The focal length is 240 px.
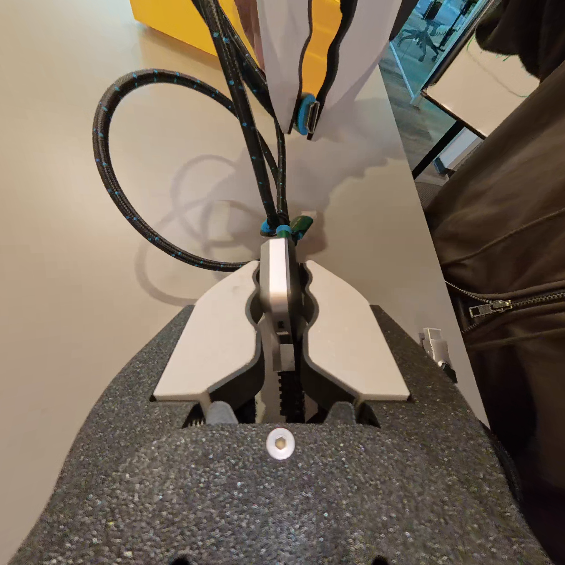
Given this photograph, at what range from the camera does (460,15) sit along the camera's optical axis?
3422mm

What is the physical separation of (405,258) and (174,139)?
11.15 inches

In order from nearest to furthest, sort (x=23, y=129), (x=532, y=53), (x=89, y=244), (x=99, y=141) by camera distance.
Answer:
(x=99, y=141) → (x=89, y=244) → (x=23, y=129) → (x=532, y=53)

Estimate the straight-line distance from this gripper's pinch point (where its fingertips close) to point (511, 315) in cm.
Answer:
21.5

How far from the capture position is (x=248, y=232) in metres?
0.225

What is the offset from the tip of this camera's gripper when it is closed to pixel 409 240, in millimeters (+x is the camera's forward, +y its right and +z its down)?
(140, 152, -41)

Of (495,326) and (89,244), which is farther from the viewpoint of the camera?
(495,326)

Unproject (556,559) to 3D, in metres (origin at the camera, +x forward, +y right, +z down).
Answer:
(0.184, 0.213, 0.216)

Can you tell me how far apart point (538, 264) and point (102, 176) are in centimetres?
31.3

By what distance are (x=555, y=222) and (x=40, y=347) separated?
0.374 meters

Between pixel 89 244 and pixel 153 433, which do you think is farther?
pixel 89 244

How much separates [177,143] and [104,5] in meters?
0.269

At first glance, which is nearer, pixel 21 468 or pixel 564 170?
pixel 21 468

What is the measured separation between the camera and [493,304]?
0.219 m

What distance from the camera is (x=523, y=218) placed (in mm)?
211

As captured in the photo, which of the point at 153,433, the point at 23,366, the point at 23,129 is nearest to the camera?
the point at 153,433

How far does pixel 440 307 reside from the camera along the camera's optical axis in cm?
25.1

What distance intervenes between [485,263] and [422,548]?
0.911 ft

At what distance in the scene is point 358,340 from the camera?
7.9 cm

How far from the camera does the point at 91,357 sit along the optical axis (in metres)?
0.150

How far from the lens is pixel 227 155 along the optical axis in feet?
0.859

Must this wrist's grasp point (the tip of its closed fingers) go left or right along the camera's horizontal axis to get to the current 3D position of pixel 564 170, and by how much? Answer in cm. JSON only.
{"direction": "right", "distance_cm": 22.3}

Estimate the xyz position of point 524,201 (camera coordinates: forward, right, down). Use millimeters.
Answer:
(213, 217, -73)

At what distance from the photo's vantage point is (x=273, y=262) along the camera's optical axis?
0.108 meters

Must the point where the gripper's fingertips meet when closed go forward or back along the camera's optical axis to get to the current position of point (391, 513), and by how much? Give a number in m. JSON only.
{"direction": "back", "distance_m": 0.103}

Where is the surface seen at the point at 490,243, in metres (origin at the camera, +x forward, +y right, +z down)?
(0.234, 0.205, -0.039)

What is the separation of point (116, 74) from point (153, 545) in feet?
1.303
